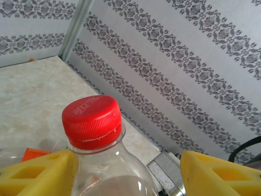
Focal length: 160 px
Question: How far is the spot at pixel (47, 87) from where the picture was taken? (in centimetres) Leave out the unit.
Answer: 58.2

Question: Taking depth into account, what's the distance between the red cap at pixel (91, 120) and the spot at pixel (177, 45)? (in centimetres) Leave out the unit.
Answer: 57.1

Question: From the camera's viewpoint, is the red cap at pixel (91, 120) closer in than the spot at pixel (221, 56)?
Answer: Yes

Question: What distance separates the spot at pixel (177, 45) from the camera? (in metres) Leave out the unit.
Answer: 0.575

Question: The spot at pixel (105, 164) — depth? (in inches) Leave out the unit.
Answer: 3.5

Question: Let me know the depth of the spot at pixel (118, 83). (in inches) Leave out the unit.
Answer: 29.0

